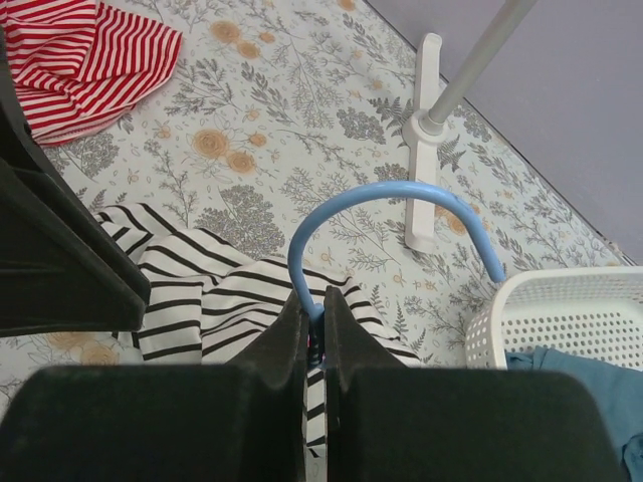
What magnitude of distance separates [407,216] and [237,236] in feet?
0.68

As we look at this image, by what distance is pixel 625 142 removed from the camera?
20.13 inches

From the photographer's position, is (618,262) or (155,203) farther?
(618,262)

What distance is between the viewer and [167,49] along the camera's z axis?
45.6 cm

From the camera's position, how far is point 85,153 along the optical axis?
1.346ft

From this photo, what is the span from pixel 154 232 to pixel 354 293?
0.20 meters

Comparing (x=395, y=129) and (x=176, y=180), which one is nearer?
(x=176, y=180)

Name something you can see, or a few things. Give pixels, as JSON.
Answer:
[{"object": "hanger", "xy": [393, 188]}]

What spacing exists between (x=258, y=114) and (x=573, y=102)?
422mm

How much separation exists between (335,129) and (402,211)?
0.456ft

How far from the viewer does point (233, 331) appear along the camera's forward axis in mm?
299

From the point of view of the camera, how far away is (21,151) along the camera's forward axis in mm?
144

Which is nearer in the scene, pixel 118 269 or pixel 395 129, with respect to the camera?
pixel 118 269

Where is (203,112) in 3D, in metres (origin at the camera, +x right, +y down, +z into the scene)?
(-0.141, -0.158, 0.468)

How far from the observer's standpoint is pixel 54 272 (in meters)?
0.14

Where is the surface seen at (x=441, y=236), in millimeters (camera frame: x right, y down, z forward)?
(151, -11, 497)

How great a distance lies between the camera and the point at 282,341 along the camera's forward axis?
9.1cm

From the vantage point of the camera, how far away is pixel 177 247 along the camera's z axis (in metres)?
0.37
